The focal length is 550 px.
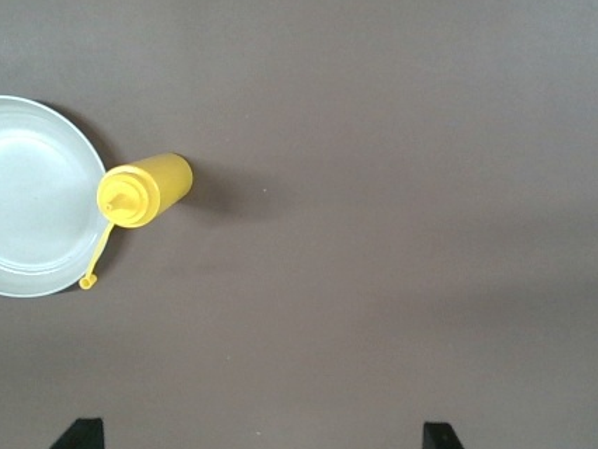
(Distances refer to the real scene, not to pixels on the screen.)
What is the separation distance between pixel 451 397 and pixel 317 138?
0.314 meters

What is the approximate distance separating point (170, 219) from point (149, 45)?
16.7 cm

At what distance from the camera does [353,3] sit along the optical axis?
502 millimetres

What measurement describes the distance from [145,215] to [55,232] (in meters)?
0.201

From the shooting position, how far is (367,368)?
578 mm

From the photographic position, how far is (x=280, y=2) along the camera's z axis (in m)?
0.503

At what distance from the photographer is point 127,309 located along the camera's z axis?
57.1 centimetres

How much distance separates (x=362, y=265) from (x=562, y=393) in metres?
0.263

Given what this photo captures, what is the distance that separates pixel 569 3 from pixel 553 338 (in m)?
0.332

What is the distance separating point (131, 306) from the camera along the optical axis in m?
0.570

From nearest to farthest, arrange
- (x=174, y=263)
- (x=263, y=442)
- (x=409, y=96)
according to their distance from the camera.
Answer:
1. (x=409, y=96)
2. (x=174, y=263)
3. (x=263, y=442)

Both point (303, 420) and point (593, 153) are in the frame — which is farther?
point (303, 420)

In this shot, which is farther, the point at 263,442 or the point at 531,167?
the point at 263,442

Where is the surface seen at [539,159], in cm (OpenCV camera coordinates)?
(23.5, -6.4, 52.8)

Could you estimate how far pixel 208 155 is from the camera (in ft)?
1.749

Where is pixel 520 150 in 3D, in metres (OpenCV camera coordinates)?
(0.215, -0.072, 0.527)

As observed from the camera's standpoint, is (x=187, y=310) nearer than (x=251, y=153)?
No

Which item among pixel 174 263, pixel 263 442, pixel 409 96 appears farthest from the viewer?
pixel 263 442

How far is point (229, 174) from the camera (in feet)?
1.760

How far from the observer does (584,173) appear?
0.530 m

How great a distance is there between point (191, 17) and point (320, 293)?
296 millimetres

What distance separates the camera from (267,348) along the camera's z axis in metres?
0.576

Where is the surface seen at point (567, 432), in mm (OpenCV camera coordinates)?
(298, 231, 589)
